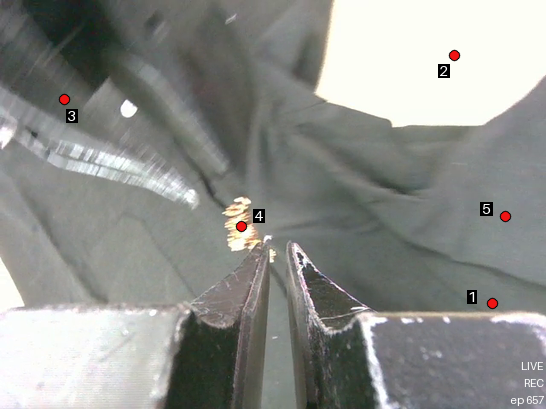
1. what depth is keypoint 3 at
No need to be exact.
116 mm from the camera.
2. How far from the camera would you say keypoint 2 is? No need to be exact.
It's about 183 mm away.
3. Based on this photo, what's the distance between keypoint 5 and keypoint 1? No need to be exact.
About 49 mm.
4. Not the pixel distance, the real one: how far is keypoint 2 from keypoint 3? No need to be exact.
Approximately 190 mm.
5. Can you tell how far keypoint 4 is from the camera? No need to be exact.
It's roughly 226 mm from the lens.
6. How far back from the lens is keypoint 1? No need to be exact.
186 mm from the camera.
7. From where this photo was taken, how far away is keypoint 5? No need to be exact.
181 mm or so.
